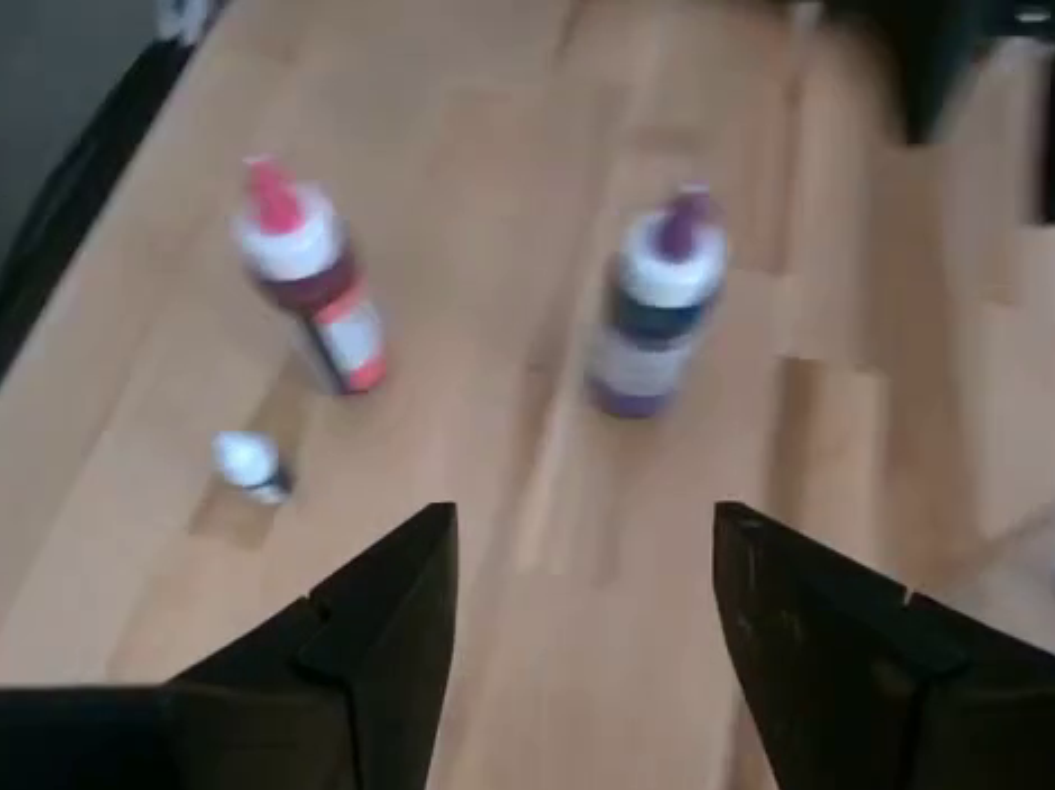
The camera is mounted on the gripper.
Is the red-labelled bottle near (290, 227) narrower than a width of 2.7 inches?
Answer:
Yep
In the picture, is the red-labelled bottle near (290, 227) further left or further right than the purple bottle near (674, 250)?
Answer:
left
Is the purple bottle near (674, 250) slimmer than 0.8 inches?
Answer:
Nope
